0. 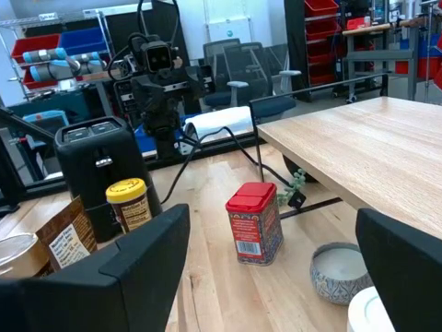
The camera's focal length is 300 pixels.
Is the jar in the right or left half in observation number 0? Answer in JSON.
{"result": "left"}

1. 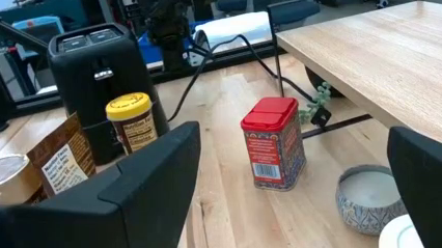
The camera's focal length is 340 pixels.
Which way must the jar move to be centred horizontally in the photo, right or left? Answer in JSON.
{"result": "right"}

